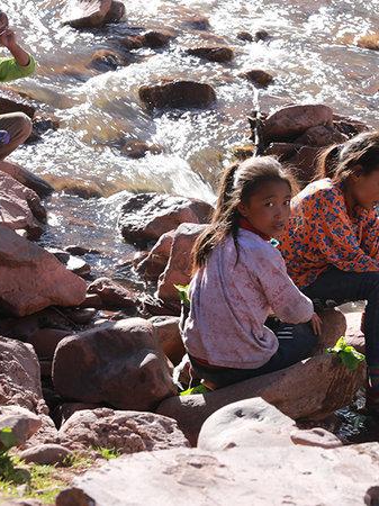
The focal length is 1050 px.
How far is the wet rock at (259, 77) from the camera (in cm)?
1043.0
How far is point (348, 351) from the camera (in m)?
4.660
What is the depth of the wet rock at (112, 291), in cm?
598.8
